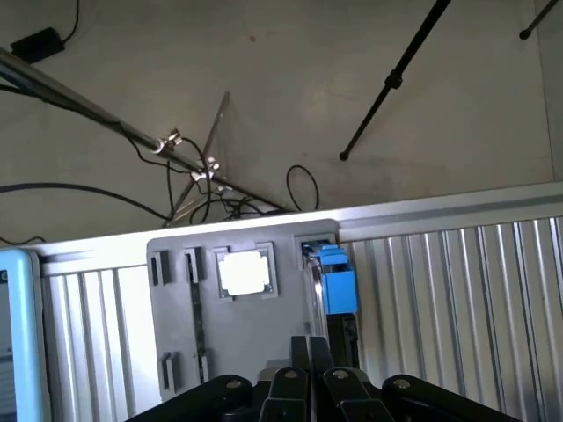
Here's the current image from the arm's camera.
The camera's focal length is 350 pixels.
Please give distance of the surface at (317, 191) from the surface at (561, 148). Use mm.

~842 mm.

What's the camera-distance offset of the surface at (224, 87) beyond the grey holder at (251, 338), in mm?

~868 mm.

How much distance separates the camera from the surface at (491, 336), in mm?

~369 mm.

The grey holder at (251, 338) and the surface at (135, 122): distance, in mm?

~1101 mm.

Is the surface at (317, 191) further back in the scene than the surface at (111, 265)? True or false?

True.

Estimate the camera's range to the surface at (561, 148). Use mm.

~1164 mm.

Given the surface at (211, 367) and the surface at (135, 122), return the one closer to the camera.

The surface at (211, 367).

